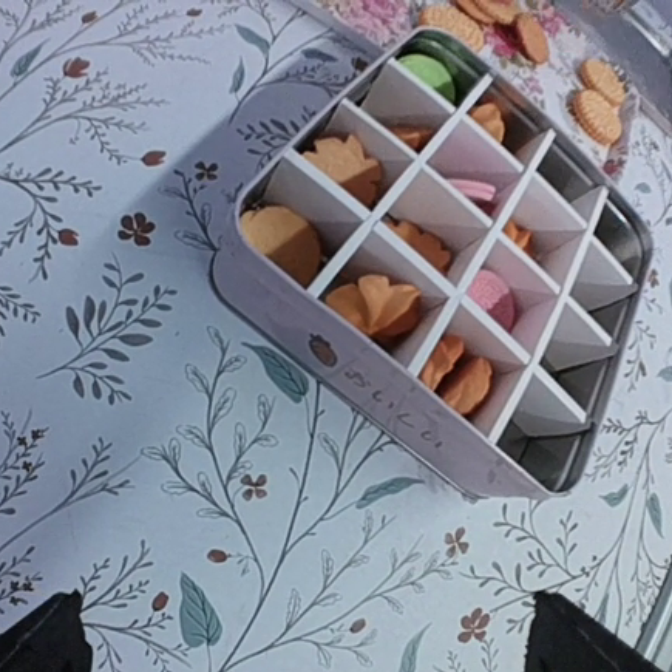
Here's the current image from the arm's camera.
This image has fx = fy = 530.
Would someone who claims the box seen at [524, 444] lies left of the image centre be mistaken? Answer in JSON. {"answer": "yes"}
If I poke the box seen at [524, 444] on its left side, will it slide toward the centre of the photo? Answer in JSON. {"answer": "no"}
